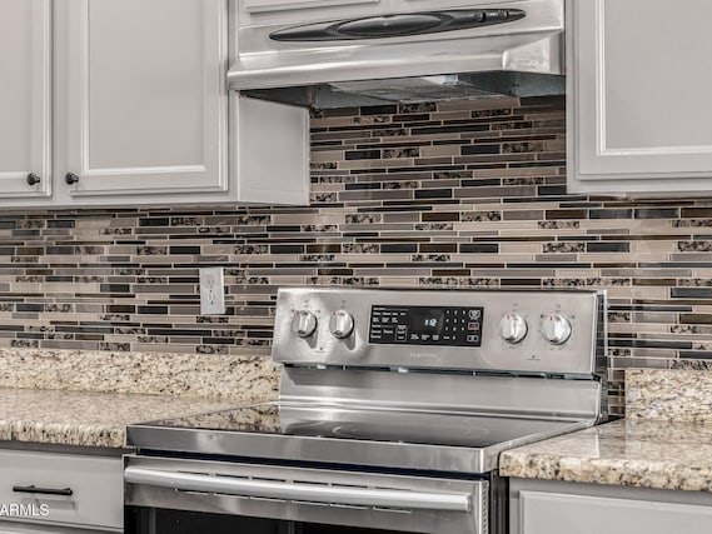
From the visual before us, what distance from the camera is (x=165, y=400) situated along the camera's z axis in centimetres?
293

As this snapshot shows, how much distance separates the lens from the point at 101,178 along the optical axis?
280 centimetres

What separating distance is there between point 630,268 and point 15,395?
153 centimetres

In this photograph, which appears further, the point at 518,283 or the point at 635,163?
the point at 518,283

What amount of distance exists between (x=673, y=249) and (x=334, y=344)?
0.77 meters

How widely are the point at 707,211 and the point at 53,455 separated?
4.71 ft

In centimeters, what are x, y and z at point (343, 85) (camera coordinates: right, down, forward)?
(-3, -39, 258)

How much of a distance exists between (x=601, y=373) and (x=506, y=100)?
648 millimetres

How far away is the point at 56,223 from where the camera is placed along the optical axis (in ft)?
10.6

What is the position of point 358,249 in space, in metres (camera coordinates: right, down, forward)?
(0.01, -0.04, 2.88)

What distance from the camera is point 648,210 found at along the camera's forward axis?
2549mm

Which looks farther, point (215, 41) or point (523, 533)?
point (215, 41)

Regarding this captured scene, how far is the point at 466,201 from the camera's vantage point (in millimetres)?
2755

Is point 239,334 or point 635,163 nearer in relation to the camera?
point 635,163

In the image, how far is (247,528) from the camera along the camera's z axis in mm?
2218

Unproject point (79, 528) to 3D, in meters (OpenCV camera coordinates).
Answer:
(-0.56, 0.53, 2.47)

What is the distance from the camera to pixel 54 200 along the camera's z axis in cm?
288

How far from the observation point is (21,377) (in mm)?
3247

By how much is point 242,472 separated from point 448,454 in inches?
16.5

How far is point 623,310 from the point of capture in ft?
8.45

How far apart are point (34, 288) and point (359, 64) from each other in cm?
127
